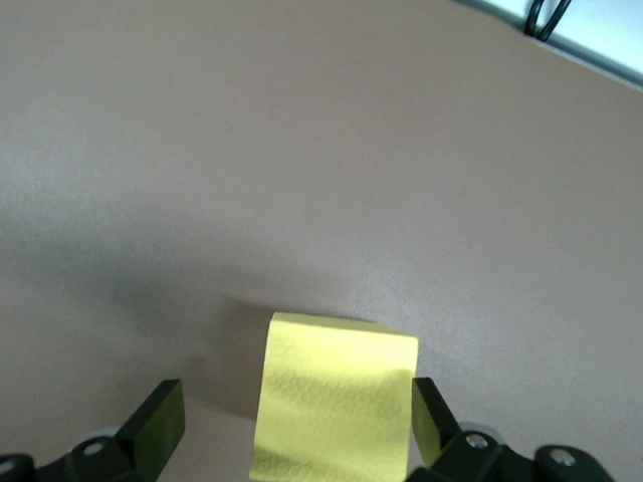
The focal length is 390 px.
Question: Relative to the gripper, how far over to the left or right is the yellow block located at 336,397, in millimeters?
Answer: 15 mm right

